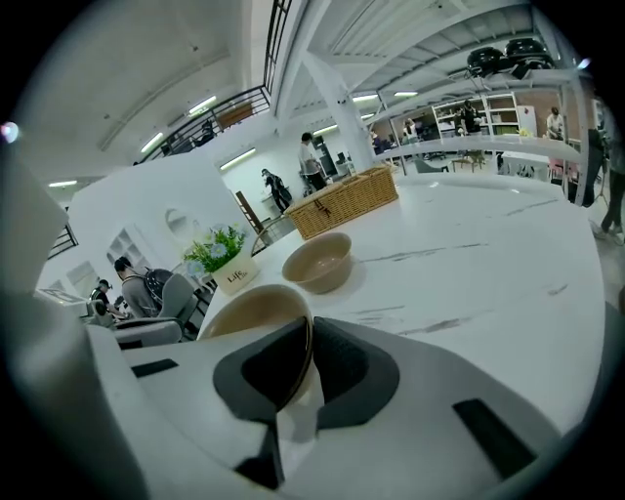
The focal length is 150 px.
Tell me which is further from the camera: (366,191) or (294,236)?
(294,236)

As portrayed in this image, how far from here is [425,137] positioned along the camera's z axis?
355.7 centimetres

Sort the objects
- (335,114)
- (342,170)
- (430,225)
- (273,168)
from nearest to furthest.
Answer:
(430,225) < (335,114) < (273,168) < (342,170)

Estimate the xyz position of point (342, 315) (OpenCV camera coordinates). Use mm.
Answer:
(35, 84, 167)

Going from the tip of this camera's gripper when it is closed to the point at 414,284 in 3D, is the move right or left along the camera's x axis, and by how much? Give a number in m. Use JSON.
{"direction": "right", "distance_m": 0.126}

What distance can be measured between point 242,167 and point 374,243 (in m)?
5.008

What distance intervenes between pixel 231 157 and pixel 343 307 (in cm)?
511.1

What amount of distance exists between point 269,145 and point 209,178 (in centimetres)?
291.0

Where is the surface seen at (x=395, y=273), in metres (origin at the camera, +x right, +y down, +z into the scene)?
(0.109, 0.036, 0.178)

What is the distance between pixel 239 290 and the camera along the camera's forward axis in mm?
356

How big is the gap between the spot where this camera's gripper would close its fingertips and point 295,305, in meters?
0.022

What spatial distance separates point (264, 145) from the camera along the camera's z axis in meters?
3.994

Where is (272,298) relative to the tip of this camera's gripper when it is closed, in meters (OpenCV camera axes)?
(-0.033, -0.002, 0.032)

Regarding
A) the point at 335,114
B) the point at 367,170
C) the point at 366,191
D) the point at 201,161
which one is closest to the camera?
the point at 366,191

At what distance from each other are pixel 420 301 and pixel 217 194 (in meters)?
2.803

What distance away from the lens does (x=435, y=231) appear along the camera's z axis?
0.198 metres

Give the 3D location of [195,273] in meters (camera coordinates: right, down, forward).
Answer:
(-0.264, 0.061, 0.277)

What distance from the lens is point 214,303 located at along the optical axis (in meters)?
0.364

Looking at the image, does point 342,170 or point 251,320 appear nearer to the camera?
point 251,320

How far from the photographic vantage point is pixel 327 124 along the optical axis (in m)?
4.405

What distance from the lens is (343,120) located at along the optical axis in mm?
1401

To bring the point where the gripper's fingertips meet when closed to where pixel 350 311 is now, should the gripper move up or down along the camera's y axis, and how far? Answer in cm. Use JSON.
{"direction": "down", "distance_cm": 2.5}

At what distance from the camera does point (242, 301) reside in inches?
5.60

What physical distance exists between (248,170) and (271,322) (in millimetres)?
5032

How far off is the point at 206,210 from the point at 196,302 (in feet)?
5.164

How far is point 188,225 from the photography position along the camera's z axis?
79.58 inches
